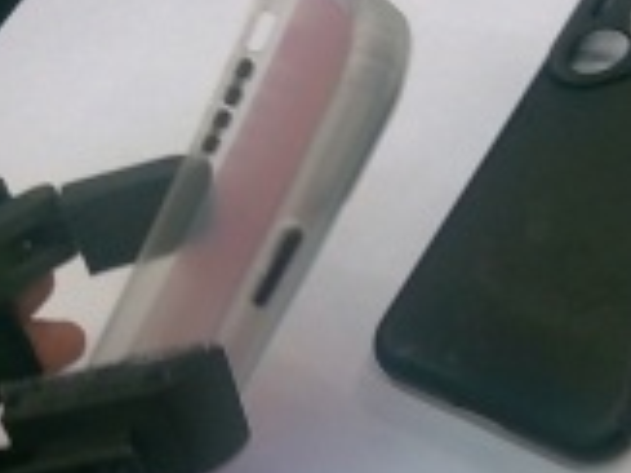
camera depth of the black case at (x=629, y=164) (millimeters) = 235
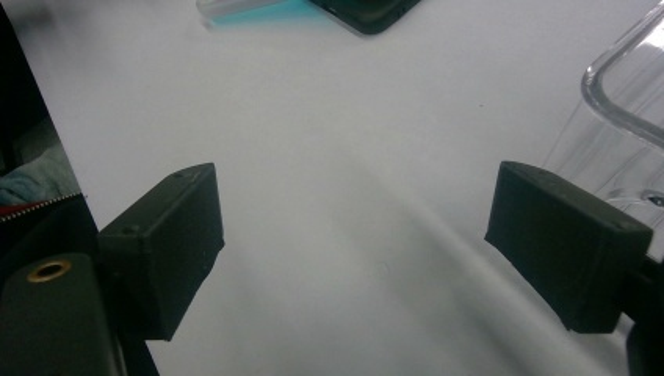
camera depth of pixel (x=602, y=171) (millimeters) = 131
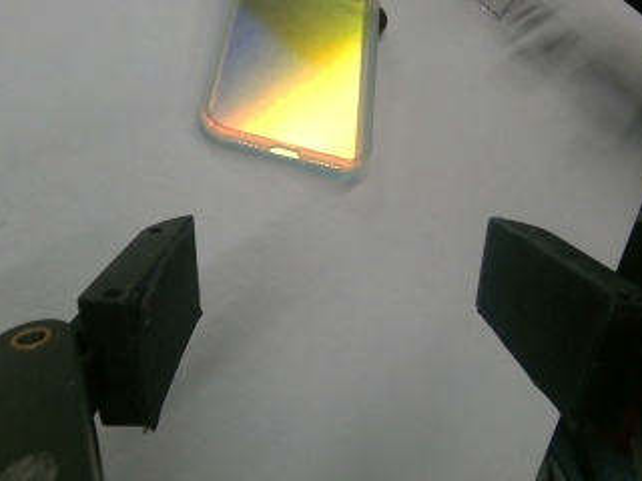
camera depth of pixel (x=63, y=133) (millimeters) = 152
